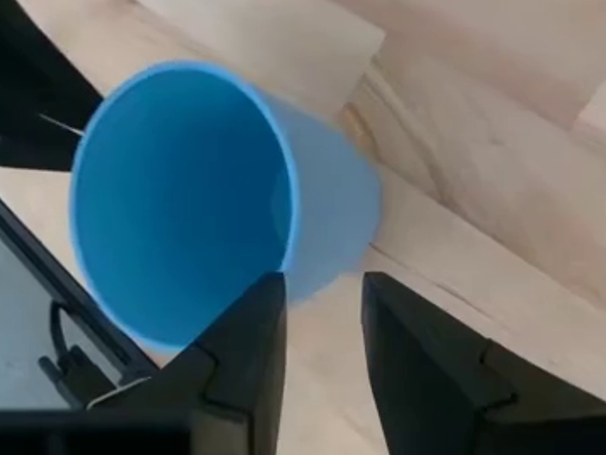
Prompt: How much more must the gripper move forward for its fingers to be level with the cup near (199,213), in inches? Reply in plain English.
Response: To be level with the cup near (199,213), the gripper must still advance 3.4 in.

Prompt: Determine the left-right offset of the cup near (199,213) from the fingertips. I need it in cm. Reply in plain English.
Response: To be in line with the cup near (199,213), the fingertips should slide 4.0 cm to the left.

